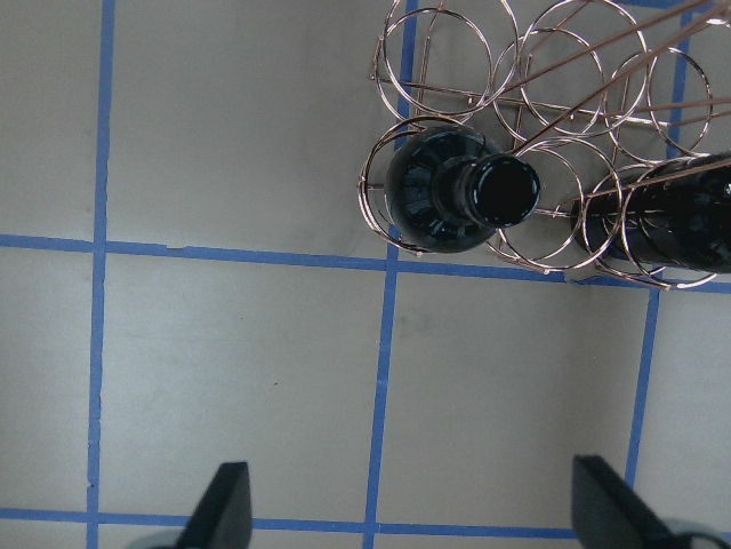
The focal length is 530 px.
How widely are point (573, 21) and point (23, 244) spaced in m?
0.49

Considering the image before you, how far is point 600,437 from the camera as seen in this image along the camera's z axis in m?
0.48

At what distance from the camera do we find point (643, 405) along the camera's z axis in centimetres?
48.1

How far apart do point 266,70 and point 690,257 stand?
1.109ft

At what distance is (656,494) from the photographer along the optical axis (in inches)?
19.33

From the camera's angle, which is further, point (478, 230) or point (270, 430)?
point (270, 430)

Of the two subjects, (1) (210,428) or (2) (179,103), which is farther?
(1) (210,428)

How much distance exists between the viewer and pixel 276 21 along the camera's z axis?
427mm

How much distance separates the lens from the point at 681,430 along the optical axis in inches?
19.12

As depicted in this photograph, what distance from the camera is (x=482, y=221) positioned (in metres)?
0.20

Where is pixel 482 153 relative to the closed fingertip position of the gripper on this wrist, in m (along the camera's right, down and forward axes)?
(0.049, -0.123, 0.125)

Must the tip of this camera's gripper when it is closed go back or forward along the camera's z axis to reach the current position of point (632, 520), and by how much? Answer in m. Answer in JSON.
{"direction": "back", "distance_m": 0.047}

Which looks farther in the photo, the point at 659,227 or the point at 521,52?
the point at 521,52

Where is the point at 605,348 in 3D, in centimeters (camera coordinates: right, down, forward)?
(20.9, 6.9, 47.3)

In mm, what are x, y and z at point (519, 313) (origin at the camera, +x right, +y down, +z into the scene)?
(129, 38, 465)

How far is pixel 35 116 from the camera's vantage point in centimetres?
42.4

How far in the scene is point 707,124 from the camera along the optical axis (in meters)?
0.45

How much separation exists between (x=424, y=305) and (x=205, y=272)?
189mm

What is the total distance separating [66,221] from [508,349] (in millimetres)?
390

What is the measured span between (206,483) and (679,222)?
422mm

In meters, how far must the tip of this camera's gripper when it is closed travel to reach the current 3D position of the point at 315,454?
0.33

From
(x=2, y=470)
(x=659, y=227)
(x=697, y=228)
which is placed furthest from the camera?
(x=2, y=470)

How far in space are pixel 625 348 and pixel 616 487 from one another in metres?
0.39

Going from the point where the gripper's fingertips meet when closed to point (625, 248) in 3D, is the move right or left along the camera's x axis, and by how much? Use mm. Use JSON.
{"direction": "right", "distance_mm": 158}

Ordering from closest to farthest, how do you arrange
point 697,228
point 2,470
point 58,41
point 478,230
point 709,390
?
point 478,230, point 697,228, point 58,41, point 2,470, point 709,390

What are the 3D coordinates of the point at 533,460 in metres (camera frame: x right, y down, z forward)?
(0.147, 0.172, 0.480)

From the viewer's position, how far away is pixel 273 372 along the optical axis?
1.503ft
